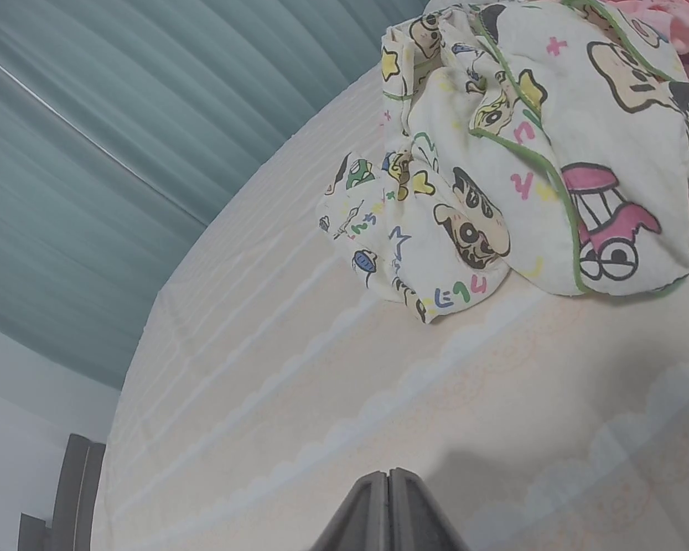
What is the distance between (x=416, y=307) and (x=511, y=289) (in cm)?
5.0

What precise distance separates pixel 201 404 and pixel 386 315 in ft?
0.83

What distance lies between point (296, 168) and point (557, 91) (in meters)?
0.58

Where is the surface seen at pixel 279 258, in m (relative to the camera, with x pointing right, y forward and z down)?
(-0.080, 0.354, -0.021)

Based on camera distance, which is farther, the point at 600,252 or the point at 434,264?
the point at 434,264

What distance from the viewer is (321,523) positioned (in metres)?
0.12

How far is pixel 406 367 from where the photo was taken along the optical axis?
0.476 feet

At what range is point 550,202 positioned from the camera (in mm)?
91

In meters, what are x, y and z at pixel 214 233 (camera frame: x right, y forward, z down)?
(-0.415, 0.897, -0.140)

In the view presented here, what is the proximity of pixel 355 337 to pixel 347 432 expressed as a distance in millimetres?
62

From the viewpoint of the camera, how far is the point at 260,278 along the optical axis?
1.186 feet

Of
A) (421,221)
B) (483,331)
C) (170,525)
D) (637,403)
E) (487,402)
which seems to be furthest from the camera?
(170,525)

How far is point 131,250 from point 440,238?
69.33 inches

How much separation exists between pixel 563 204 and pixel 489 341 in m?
0.07

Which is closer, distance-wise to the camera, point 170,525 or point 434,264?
point 434,264

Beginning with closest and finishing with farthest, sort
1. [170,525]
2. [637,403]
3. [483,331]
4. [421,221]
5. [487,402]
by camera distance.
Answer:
[637,403] < [487,402] < [483,331] < [421,221] < [170,525]

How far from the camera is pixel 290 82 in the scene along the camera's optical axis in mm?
1199

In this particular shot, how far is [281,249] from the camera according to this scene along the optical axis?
369mm

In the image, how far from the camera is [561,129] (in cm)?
7.7

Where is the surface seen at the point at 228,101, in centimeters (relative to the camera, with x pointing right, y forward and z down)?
(-52.3, 118.1, -78.4)

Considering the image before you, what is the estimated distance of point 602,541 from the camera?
4.5 centimetres

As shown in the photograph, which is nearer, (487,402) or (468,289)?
(487,402)

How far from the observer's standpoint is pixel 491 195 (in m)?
0.11
